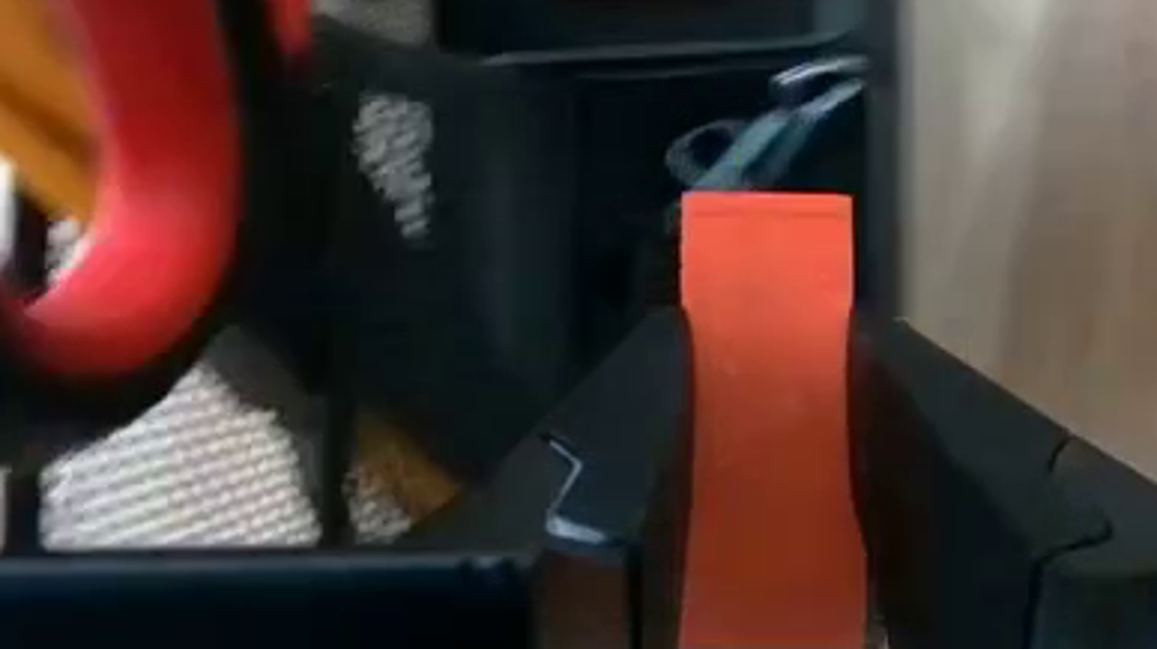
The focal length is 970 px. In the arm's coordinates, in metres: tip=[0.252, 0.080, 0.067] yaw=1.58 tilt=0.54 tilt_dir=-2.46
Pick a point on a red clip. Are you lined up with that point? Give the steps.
Red clip: at (766, 294)
Going straight down, the gripper lands at: (789, 362)
Gap right in the picture ≈ 0.001 m
Gap up in the picture ≈ 0.008 m
Picture right, in the arm's axes = (cos(yaw), sin(yaw)) = (cos(1.58), sin(1.58)) = (-0.009, 1.000)
Picture up, in the arm's axes = (-sin(yaw), cos(yaw)) = (-1.000, -0.009)
Move = gap right · picture right + gap up · picture up = 0.001 · (-0.009, 1.000) + 0.008 · (-1.000, -0.009) = (-0.008, 0.001) m
New position = tip + move = (0.252, 0.080) + (-0.008, 0.001) = (0.244, 0.081) m
Distance to move = √((-0.008)² + 0.001²) = 0.008 m
Lined up (within 0.02 m)? 0.008 < 0.02, so yes
